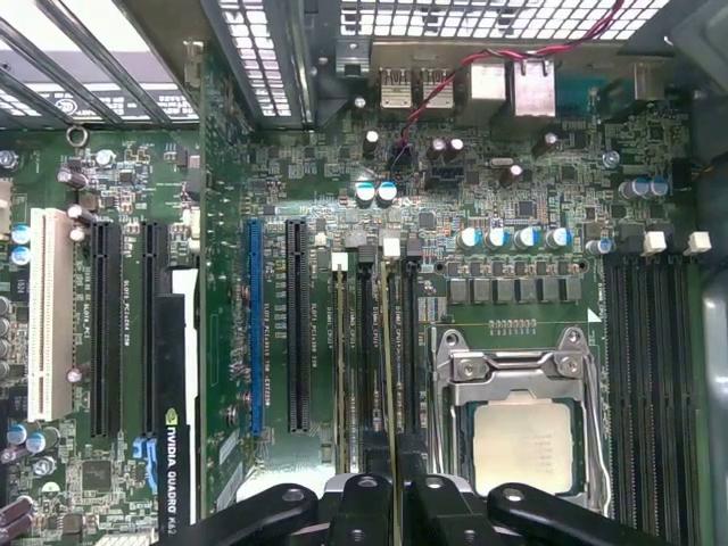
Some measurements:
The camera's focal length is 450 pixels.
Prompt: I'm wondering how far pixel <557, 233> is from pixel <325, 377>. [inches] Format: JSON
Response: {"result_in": 4.7}

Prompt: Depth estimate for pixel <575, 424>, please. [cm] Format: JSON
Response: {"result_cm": 19.9}

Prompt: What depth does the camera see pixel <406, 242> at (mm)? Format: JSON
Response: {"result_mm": 186}

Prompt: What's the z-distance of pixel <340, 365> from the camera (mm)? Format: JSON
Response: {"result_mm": 192}

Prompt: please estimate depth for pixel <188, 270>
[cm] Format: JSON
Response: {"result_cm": 13.6}

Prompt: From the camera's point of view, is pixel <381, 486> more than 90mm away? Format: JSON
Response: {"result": true}

